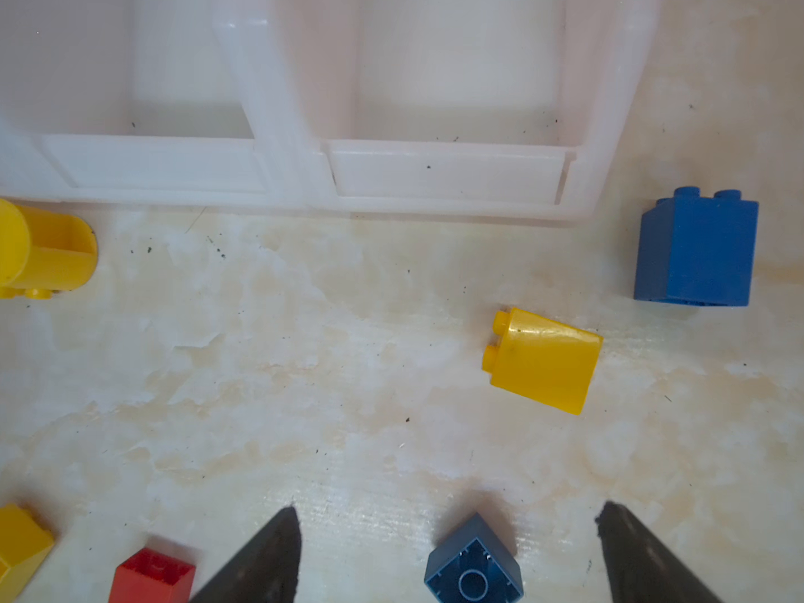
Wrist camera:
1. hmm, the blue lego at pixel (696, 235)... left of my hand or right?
right
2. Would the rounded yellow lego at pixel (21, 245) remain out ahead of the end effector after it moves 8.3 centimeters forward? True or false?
true
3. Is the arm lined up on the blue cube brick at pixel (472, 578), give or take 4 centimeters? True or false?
false
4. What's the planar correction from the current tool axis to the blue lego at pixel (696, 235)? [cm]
10.0 centimeters right; 4.6 centimeters up
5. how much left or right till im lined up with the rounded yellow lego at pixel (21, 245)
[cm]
19.2 centimeters left
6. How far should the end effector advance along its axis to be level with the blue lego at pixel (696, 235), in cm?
approximately 8.3 centimeters
